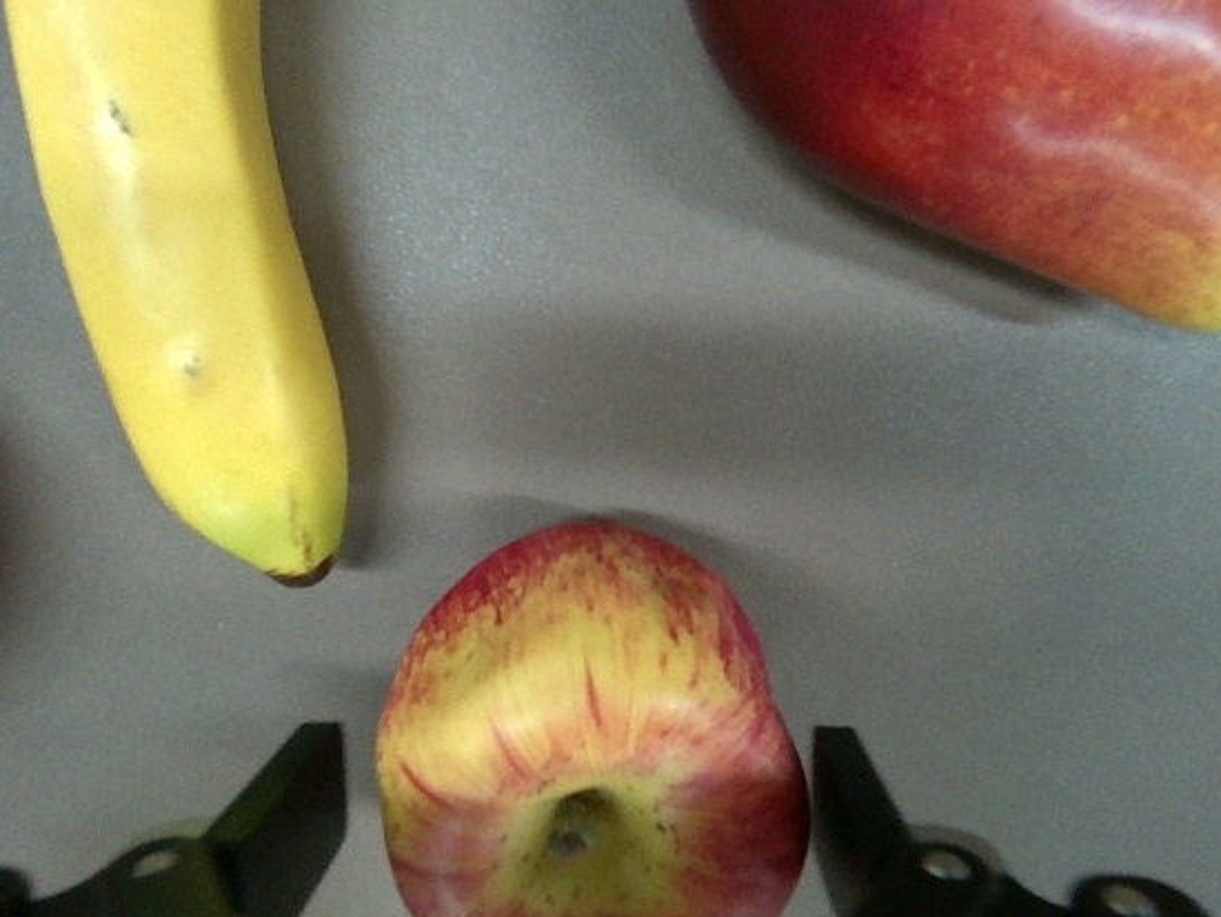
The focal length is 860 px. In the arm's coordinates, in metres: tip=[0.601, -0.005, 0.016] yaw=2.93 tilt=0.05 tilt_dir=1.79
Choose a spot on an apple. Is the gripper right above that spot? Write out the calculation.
Apple: pixel (591, 751)
Where the gripper would land: (576, 779)
Offset right in the picture ≈ 0.004 m
Offset up in the picture ≈ 0.028 m
Picture right, in the arm's axes = (cos(yaw), sin(yaw)) = (cos(2.93), sin(2.93)) = (-0.978, 0.210)
Picture up, in the arm's axes = (-sin(yaw), cos(yaw)) = (-0.210, -0.978)
Move = offset right × picture right + offset up × picture up = 0.004 × (-0.978, 0.210) + 0.028 × (-0.210, -0.978) = (-0.010, -0.027) m
Target = tip + move = (0.601, -0.005) + (-0.010, -0.027) = (0.591, -0.032) m
Length of the move = √((-0.010)² + (-0.027)²) = 0.029 m
Lined up (within 0.02 m)? 0.029 ≥ 0.02, so no
